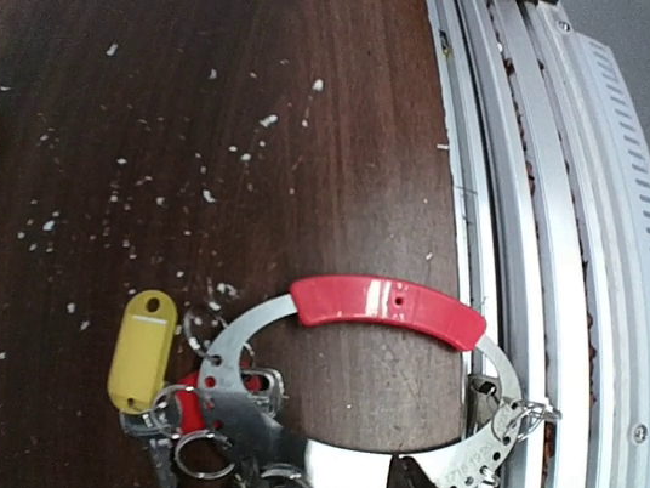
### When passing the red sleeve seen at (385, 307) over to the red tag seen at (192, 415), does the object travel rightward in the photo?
no

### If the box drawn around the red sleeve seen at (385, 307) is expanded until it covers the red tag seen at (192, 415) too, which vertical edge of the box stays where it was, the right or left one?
right

